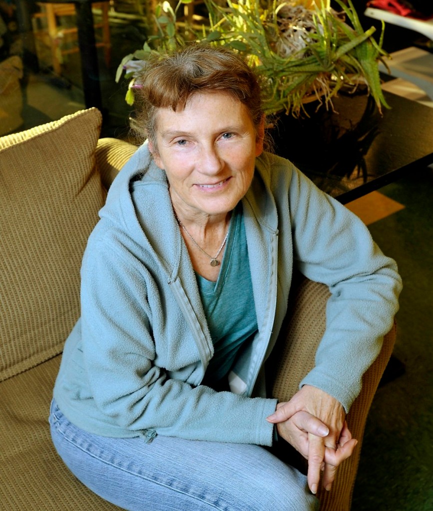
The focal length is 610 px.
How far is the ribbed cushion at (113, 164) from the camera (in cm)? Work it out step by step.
Edges: (135, 145), (104, 189)
True size ≈ 14.1 cm
Size in pixels = √((135 - 104)² + (189 - 145)²) = 54 px
Depth = focal length × true size / size in pixels = 610 × 14.1 / 54 = 159.3 cm
